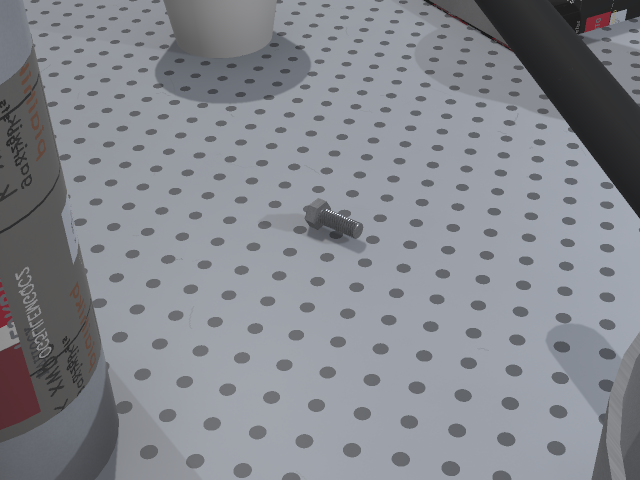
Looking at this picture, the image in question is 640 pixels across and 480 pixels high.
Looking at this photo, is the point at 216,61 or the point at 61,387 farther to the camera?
the point at 216,61

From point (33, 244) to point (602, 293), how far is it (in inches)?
9.55

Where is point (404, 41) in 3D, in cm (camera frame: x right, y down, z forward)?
(5.6, -13.1, 58.7)

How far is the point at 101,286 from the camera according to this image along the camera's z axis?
0.393 metres

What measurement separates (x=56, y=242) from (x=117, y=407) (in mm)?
99

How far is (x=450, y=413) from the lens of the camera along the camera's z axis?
1.084 feet

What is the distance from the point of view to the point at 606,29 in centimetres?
59.6

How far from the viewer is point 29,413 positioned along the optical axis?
272mm

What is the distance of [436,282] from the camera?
1.281 ft

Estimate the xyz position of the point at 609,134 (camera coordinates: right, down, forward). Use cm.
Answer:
(9.4, -3.4, 28.9)

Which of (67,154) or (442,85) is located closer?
(67,154)

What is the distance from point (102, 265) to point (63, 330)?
136 millimetres

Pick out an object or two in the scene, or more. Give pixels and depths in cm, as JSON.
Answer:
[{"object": "bolt", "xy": [331, 219], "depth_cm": 41.5}]

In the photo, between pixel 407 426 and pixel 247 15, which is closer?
pixel 407 426

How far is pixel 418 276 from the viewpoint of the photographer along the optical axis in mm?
394

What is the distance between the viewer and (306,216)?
0.419 meters

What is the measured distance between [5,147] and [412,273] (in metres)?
0.210

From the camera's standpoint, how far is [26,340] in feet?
0.848
